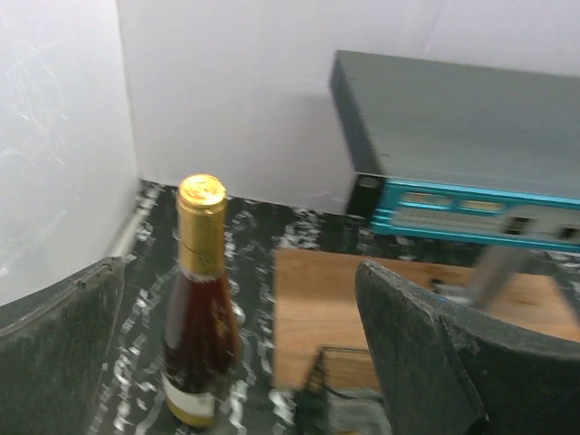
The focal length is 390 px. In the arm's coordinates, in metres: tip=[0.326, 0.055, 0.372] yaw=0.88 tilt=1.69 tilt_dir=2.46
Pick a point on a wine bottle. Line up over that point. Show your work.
Wine bottle: at (201, 326)
Going straight down, the gripper lands at: (231, 303)
Error right in the image: about -0.012 m
Error up in the image: about 0.071 m, ignoring height (the point only appears below the landing spot because of the viewpoint)
Image right, in the arm's axes = (cos(yaw), sin(yaw)) = (cos(0.88), sin(0.88)) = (0.637, 0.771)
Image up, in the arm's axes = (-sin(yaw), cos(yaw)) = (-0.771, 0.637)
Move = error right * image right + error up * image up = -0.012 * (0.637, 0.771) + 0.071 * (-0.771, 0.637) = (-0.062, 0.036) m
Goal = tip + move = (0.326, 0.055) + (-0.062, 0.036) = (0.264, 0.091) m
Length of the move = sqrt((-0.062)^2 + 0.036^2) = 0.072 m
Already lined up (within 0.02 m)? 0.072 >= 0.02, so no
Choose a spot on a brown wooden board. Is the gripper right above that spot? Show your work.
Brown wooden board: at (316, 310)
Going straight down, the gripper lands at: (231, 303)
Error right in the image: about 0.145 m
Error up in the image: about 0.215 m
Image right, in the arm's axes = (cos(yaw), sin(yaw)) = (cos(0.88), sin(0.88)) = (0.637, 0.771)
Image up, in the arm's axes = (-sin(yaw), cos(yaw)) = (-0.771, 0.637)
Move = error right * image right + error up * image up = 0.145 * (0.637, 0.771) + 0.215 * (-0.771, 0.637) = (-0.073, 0.249) m
Goal = tip + move = (0.326, 0.055) + (-0.073, 0.249) = (0.253, 0.304) m
Length of the move = sqrt((-0.073)^2 + 0.249^2) = 0.259 m
Lined up (within 0.02 m)? 0.259 >= 0.02, so no
